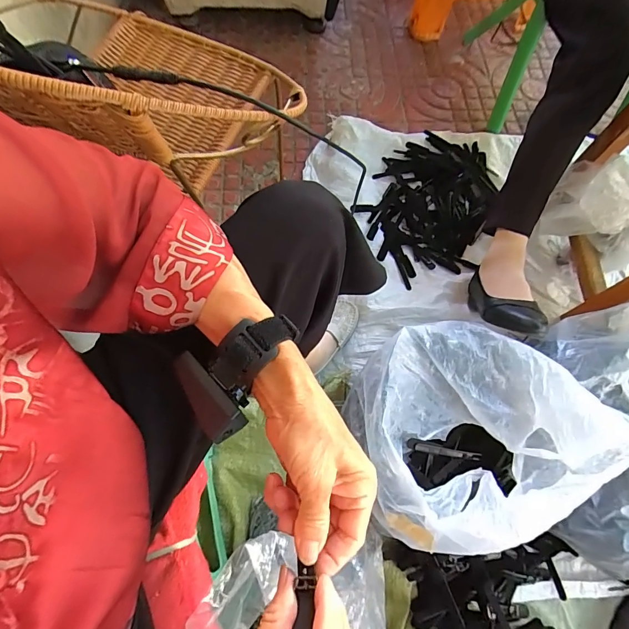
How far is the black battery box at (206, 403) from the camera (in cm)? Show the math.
Endpoints: (179, 355), (232, 435)
Physical span ≈ 7.3 cm
Span in pixels = √((232 − 179)² + (435 − 355)²) = 96 px
Focal length ≈ 370 px
Depth = focal length × physical span ÷ span in pixels = 370 × 7.3 ÷ 96 = 28.1 cm
